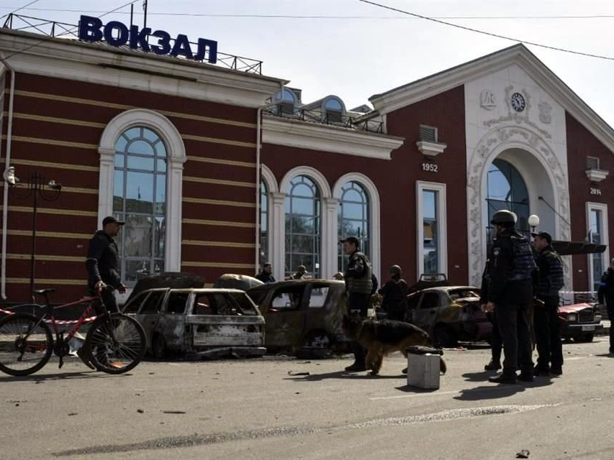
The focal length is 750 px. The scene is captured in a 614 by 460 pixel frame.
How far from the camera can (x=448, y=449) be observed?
5.02 meters

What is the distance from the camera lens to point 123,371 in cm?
920

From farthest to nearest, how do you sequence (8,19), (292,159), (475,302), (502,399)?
(292,159), (8,19), (475,302), (502,399)

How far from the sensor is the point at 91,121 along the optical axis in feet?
65.3

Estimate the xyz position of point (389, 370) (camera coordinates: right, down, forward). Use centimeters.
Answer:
(112, 190, 1018)

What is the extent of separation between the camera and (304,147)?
83.6 feet

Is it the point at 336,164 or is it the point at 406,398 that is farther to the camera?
the point at 336,164

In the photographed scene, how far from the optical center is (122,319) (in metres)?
9.23

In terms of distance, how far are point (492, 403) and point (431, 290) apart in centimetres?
910

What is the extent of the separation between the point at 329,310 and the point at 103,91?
10.6 meters

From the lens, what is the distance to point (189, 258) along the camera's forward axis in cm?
2103

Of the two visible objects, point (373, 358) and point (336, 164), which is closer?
point (373, 358)

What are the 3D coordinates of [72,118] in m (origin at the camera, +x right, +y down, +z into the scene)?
(-6.13, -2.92, 19.62)

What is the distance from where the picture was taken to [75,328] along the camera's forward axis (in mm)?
9204

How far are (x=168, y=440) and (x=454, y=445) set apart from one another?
77.5 inches

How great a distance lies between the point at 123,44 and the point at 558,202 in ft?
65.8

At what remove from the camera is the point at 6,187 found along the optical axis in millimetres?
18539

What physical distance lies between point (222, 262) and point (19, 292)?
18.1 ft

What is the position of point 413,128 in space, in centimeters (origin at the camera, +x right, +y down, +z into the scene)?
(396, -378, 2797)

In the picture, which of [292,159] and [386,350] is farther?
[292,159]

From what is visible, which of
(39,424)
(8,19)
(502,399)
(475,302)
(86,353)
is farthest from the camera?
(8,19)

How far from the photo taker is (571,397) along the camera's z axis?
24.6 feet

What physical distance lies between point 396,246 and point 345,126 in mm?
4662
